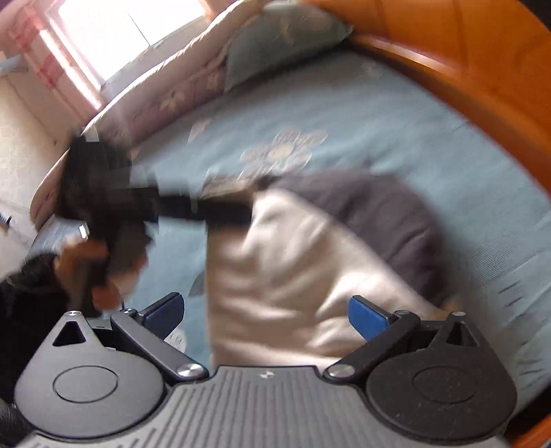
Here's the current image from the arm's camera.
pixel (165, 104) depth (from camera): 87.3 centimetres
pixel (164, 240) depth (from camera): 41.8 centimetres
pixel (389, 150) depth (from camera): 31.1 centimetres
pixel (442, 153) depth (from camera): 26.6 centimetres
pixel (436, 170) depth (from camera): 25.7 centimetres
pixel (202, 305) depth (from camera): 29.9 centimetres
